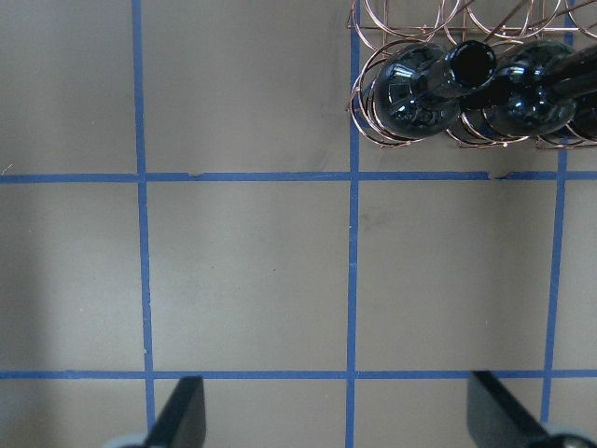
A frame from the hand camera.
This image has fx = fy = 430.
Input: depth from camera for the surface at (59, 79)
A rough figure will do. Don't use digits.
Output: Nineteen inches
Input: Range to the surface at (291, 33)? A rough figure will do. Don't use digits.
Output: Nineteen inches
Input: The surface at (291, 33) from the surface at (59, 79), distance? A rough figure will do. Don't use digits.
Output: Eleven inches
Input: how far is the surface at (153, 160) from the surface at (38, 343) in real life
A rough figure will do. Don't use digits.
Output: Eleven inches
